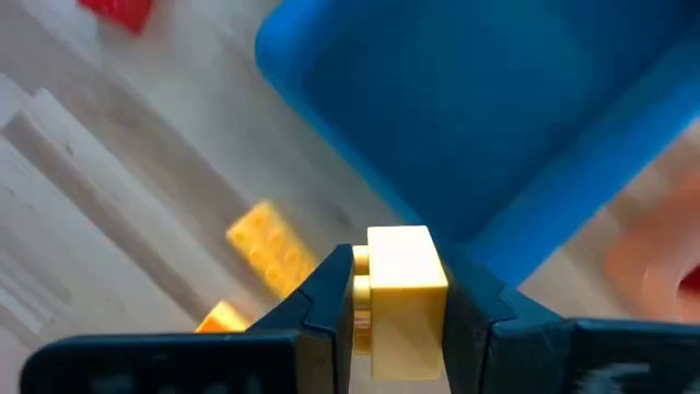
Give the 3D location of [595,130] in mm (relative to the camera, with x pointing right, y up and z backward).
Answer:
(165, 47, -242)

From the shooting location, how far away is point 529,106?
244mm

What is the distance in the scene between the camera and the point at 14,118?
238 mm

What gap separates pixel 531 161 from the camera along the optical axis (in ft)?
0.806

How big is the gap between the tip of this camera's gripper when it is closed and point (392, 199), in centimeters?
14.0

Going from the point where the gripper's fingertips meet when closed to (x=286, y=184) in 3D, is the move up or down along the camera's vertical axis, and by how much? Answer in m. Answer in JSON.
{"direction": "up", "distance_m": 0.028}

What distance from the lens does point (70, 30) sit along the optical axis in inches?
9.25

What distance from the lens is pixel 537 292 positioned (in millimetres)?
254

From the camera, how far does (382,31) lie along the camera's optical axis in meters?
0.238

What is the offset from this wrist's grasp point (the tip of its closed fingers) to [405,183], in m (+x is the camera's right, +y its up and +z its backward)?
(0.023, 0.029, -0.137)

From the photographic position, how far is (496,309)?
0.066m

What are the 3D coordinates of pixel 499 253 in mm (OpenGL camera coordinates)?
(91, -35, -224)

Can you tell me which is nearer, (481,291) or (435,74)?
(481,291)

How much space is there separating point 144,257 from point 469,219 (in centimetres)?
22.9

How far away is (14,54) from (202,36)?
4.96 inches

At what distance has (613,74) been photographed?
0.793ft

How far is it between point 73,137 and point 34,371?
0.870ft

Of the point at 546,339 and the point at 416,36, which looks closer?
the point at 546,339

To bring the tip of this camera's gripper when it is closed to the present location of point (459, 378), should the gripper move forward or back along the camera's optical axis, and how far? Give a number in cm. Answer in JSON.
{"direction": "back", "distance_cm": 3.4}

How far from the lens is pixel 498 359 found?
58 millimetres

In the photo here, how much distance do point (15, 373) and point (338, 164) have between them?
0.272 metres

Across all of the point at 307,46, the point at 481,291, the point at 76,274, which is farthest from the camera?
the point at 76,274

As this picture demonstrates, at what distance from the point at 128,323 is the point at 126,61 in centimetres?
18.1

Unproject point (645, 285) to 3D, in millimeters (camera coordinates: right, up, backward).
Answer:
(211, -63, -256)

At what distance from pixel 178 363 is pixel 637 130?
0.884 feet

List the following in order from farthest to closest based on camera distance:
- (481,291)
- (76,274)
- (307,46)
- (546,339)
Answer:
(76,274), (307,46), (481,291), (546,339)
